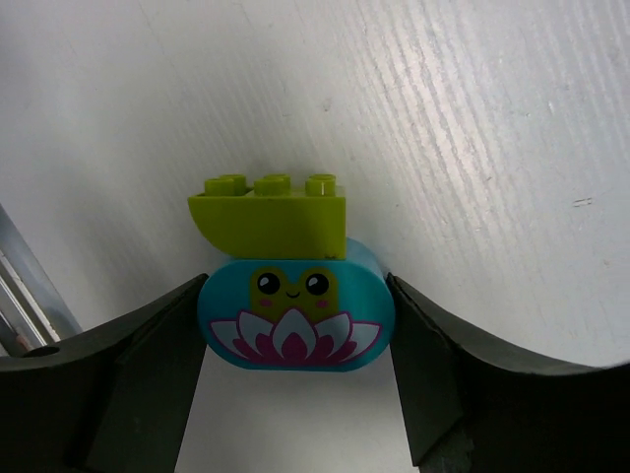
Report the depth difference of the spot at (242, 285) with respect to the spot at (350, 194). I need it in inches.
-1.0 inches.
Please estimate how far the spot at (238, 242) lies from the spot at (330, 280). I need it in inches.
1.2 inches.
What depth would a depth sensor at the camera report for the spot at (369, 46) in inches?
5.1 inches.
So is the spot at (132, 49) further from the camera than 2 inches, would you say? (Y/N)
Y.
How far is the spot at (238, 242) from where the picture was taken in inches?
4.6 inches.
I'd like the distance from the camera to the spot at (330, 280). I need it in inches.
4.6 inches.
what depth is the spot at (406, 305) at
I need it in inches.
4.7 inches.
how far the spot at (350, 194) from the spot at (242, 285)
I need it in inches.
2.1 inches.
